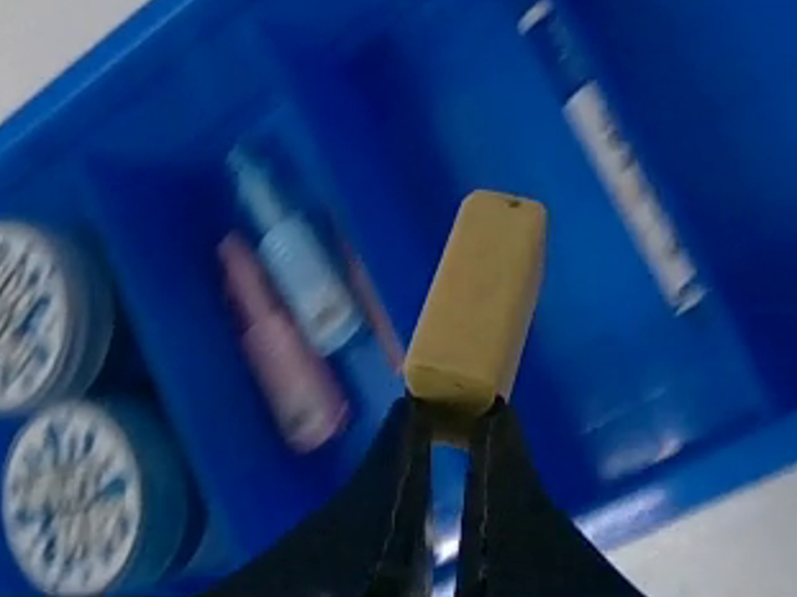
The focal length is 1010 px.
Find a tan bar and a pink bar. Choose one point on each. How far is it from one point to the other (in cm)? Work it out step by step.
Tan bar: at (477, 295), depth: about 14.0 cm
Pink bar: at (280, 377), depth: about 35.1 cm
Offset across the image: about 7.8 cm
Depth offset = 35.1 - 14.0 = 21.1 cm
Straight-line distance = sqrt(offset across the image^2 + depth offset^2) = sqrt(7.8^2 + 21.1^2) = 22.5 cm
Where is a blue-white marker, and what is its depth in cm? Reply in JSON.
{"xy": [608, 157], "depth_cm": 31.1}
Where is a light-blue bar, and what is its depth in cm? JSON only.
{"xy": [295, 249], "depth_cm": 35.1}
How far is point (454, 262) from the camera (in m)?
0.143
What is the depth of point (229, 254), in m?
0.366
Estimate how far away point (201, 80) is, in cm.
32.9
